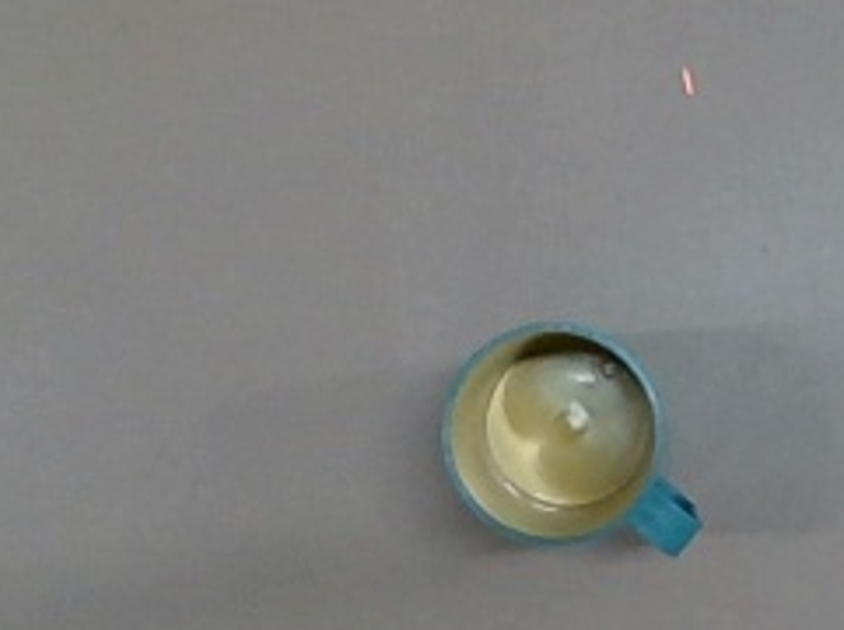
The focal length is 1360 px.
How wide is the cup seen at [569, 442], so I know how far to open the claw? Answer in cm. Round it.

9 cm

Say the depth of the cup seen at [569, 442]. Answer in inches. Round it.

23 in

